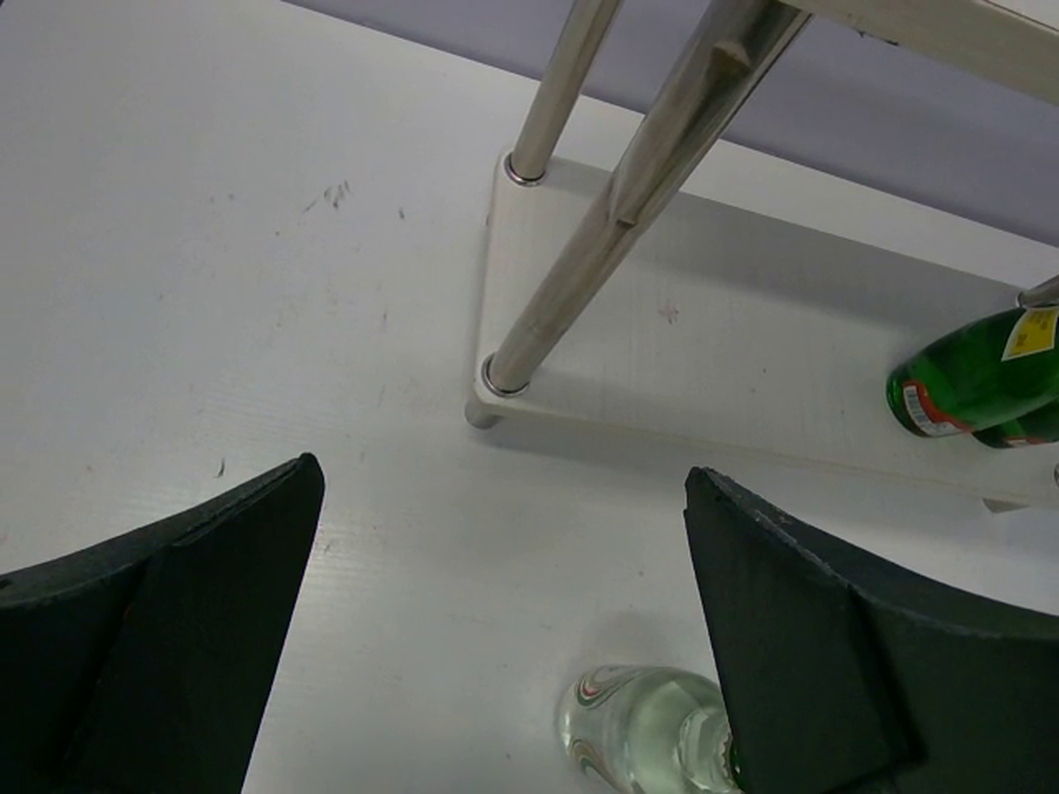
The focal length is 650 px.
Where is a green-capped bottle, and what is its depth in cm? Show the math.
Pixel: (987, 373)
Edges: (964, 328), (996, 424)
Size in pixels = sqrt((996 - 964)^2 + (424 - 328)^2) = 101 px
Physical size: about 6.6 cm
Depth = focal length * physical size / size in pixels = 650 * 6.6 / 101 = 42.5 cm
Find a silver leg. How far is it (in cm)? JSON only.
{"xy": [568, 48], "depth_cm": 35.8}
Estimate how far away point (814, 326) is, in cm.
47.8
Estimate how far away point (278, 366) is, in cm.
41.7
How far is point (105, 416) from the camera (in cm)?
37.6
